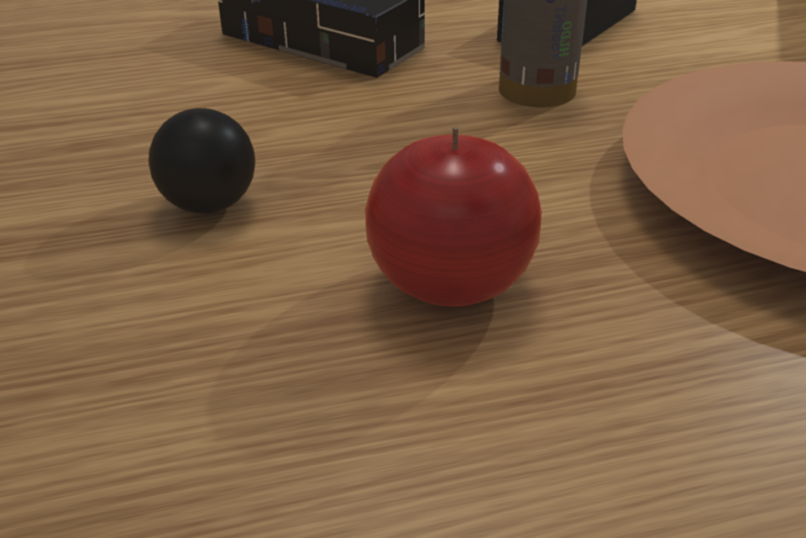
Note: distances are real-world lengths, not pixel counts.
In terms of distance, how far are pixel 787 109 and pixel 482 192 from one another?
11.55 inches

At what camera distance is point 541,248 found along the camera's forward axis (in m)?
0.468

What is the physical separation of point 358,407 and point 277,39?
37.9 cm

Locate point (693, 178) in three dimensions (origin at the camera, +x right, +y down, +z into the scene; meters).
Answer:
(0.165, -0.051, 0.508)

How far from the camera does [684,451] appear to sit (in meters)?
0.357

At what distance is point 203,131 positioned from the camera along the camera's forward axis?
1.517 feet

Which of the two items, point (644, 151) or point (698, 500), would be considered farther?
point (644, 151)

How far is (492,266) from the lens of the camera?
1.283ft

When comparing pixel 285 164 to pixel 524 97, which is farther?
pixel 524 97

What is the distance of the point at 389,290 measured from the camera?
441 mm

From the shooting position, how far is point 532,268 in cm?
45.4

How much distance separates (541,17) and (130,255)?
289mm

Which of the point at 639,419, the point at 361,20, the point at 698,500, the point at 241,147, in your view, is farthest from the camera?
the point at 361,20

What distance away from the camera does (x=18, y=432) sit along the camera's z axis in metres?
0.368

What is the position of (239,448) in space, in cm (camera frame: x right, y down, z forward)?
(-6.6, 7.2, 36.0)

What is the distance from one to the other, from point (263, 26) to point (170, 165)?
24.6cm

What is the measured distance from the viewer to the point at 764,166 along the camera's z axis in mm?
525
